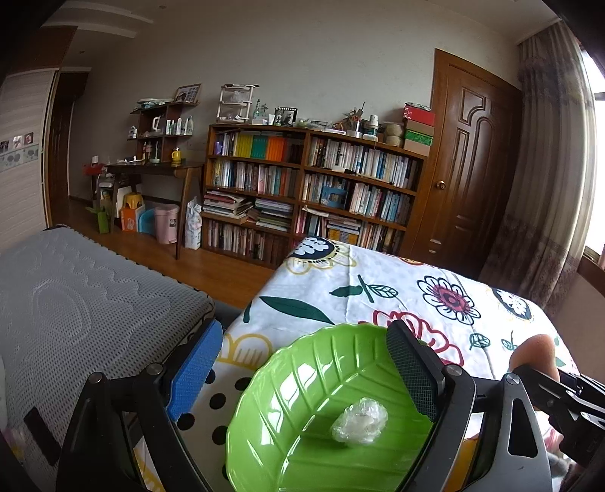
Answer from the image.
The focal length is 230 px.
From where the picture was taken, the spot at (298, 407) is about 0.19 metres away.
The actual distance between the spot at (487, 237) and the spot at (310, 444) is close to 2.03 metres.
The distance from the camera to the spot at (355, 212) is 1.56 metres.
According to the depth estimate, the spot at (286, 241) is 1.77 metres from the camera.
